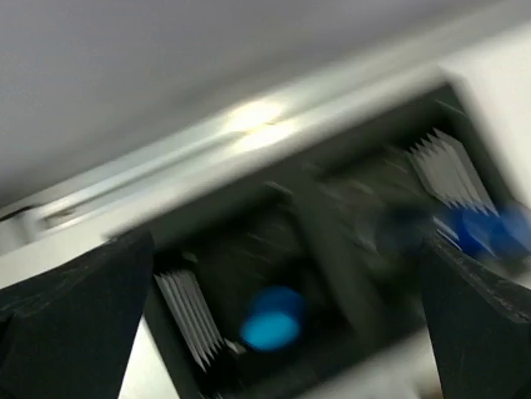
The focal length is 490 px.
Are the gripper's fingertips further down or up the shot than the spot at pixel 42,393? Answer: up
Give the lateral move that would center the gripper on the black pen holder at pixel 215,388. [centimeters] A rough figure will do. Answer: 3cm left
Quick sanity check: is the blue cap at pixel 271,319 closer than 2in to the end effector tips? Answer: no
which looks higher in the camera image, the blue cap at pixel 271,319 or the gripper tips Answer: the gripper tips
